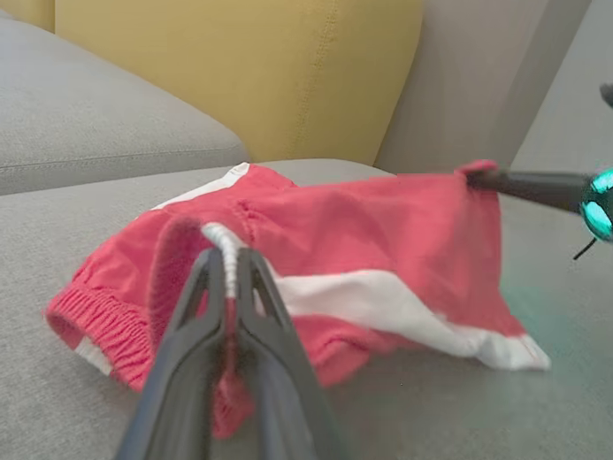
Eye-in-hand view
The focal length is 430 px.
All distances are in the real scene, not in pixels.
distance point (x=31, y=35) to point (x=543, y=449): 125.5 cm
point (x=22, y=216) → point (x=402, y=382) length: 27.4 cm
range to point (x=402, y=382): 25.1 cm
